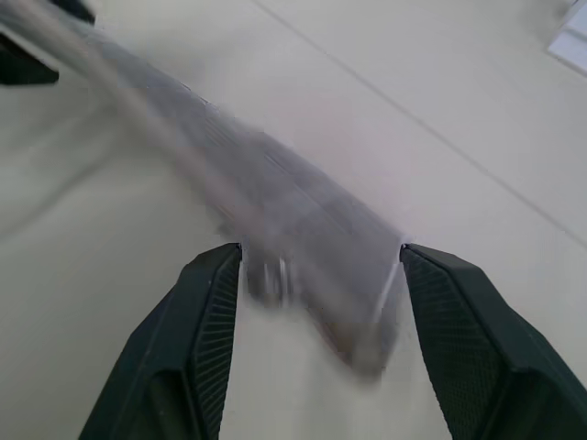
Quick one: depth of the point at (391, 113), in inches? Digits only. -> 10.9
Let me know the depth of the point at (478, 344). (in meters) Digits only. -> 0.064
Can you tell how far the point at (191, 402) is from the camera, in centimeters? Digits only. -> 6.1
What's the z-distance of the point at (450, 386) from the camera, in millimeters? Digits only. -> 73
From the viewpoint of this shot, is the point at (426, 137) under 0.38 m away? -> yes
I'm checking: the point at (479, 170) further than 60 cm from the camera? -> no
